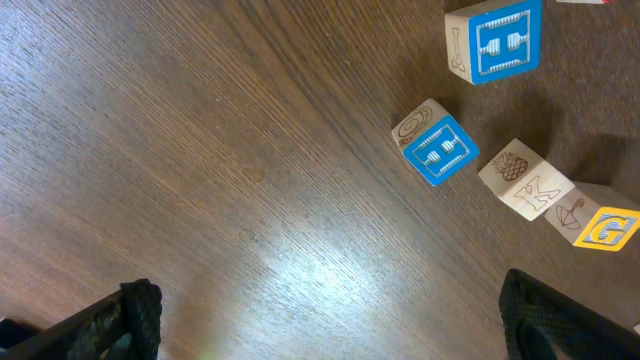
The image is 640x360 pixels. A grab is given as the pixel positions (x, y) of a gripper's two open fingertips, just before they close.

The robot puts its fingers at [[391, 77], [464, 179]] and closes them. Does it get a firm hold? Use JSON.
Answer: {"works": true}

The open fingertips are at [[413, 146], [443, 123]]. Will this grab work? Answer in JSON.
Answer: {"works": false, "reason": "too_narrow"}

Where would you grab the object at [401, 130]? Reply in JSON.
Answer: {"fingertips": [[392, 163], [467, 103]]}

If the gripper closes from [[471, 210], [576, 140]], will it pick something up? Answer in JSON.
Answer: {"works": true}

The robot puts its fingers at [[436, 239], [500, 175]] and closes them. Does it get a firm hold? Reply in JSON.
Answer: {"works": false, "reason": "finger_hits_object"}

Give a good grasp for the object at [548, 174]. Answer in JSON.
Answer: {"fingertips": [[483, 207], [560, 137]]}

